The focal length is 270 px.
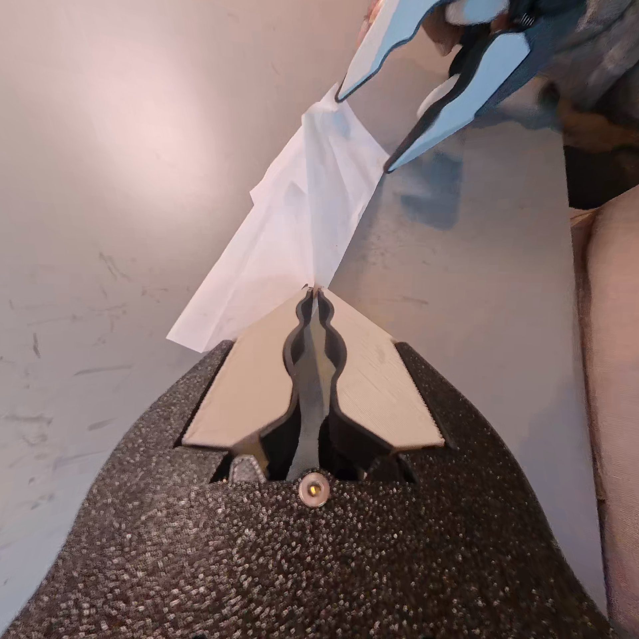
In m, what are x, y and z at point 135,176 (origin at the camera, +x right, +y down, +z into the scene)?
(-0.131, -0.101, 0.190)

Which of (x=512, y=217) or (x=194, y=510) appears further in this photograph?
(x=512, y=217)

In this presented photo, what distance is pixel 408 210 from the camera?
0.22 metres

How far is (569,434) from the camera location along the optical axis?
18.0 centimetres

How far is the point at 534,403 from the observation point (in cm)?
18.4

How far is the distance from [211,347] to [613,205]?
340mm

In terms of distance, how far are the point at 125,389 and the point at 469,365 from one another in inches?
8.45

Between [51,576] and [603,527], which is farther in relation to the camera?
[603,527]

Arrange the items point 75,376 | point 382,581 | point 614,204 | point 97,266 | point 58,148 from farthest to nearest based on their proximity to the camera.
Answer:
point 614,204 > point 58,148 > point 97,266 > point 75,376 > point 382,581

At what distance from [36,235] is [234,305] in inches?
5.12

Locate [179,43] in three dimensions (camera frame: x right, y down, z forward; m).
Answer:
(-0.123, -0.243, 0.236)

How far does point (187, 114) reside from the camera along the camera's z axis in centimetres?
21.4

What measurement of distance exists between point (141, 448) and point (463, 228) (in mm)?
249

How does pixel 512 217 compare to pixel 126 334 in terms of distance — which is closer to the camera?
pixel 126 334

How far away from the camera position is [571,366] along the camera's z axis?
0.644ft

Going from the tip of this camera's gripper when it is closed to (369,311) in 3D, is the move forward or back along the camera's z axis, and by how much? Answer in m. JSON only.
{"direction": "forward", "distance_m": 0.034}

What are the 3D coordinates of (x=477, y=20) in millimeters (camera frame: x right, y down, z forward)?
(103, -195, 174)

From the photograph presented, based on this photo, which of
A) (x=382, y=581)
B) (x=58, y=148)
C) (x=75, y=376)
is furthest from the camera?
(x=58, y=148)

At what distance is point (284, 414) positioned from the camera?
2.78 inches

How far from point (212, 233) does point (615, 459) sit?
0.982 ft

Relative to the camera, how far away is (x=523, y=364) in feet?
0.63

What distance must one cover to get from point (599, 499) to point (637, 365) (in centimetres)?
8.9

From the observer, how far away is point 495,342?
19.3cm

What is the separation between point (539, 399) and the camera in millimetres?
185

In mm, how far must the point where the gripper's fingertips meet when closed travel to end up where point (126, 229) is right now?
138

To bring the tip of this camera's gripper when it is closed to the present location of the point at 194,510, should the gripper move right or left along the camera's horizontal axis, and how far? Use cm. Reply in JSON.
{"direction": "left", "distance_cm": 2.3}

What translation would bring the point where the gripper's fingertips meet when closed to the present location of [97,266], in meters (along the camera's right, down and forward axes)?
(-0.139, -0.019, 0.015)
